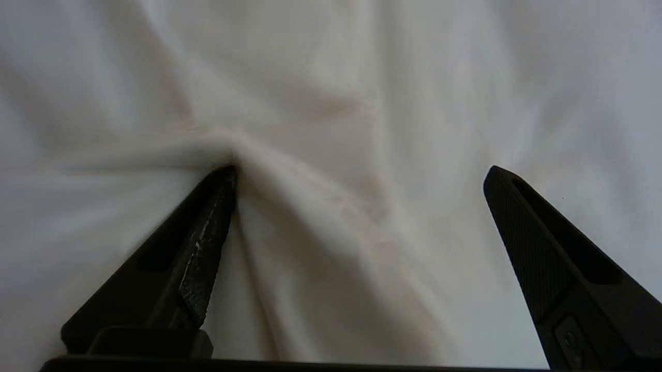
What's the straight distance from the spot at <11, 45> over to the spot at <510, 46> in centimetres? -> ~31.7 cm
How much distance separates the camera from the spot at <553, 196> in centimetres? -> ~23.5 cm
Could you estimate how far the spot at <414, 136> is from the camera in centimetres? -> ~20.7 cm
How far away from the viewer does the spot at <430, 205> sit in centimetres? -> ~19.8 cm
